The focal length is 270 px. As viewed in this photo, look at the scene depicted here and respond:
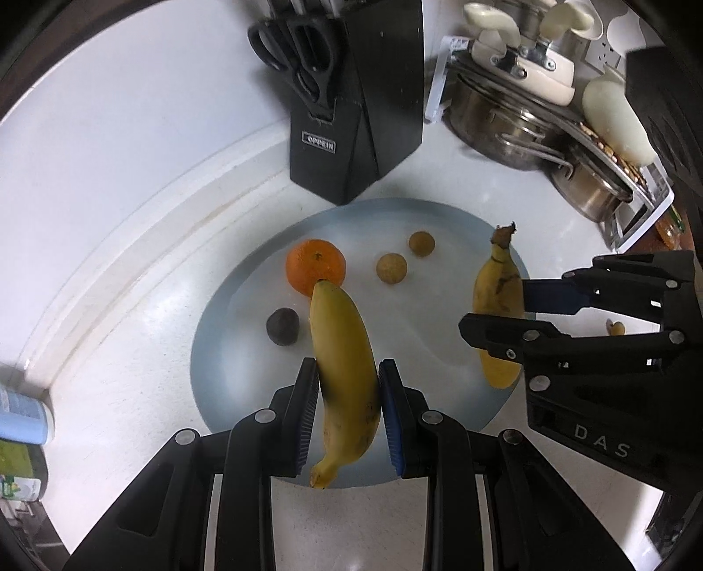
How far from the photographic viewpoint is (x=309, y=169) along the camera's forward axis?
0.850ft

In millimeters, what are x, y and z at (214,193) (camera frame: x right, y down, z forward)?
(-145, -114, 252)

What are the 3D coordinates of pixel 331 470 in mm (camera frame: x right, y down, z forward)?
(-8, 79, 106)

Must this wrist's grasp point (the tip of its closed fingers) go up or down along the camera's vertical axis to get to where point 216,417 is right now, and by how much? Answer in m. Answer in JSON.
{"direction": "down", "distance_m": 0.052}

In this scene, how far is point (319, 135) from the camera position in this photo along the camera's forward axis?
220 millimetres

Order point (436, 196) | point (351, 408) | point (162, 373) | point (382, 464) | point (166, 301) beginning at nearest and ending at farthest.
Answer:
point (351, 408) < point (382, 464) < point (162, 373) < point (166, 301) < point (436, 196)

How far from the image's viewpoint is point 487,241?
242 mm

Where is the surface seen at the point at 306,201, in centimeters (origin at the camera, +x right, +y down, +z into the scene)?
(-4.5, -10.6, 28.1)

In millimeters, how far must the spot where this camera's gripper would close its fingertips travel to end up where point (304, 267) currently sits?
93

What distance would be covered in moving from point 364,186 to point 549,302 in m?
0.223

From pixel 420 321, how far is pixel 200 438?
0.617ft

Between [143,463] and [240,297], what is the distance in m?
0.186

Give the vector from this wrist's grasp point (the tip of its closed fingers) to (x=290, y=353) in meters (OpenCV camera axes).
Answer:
(-0.045, 0.009, 0.074)

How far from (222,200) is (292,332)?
0.182 m

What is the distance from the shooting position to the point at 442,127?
1.229 ft

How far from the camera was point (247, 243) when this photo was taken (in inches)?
10.07

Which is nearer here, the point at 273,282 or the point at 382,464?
the point at 382,464

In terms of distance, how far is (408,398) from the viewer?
91 mm

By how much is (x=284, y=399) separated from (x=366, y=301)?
0.143m

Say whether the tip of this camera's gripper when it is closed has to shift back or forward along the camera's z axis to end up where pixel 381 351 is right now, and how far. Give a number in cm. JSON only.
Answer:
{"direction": "forward", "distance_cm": 7.7}

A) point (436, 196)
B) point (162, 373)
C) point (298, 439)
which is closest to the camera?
point (298, 439)

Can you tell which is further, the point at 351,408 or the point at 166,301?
the point at 166,301

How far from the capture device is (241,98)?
199mm

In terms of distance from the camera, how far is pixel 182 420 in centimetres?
17.9

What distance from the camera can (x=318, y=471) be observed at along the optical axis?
0.353ft

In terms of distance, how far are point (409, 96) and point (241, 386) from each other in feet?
1.016

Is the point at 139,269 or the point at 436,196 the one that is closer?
the point at 139,269
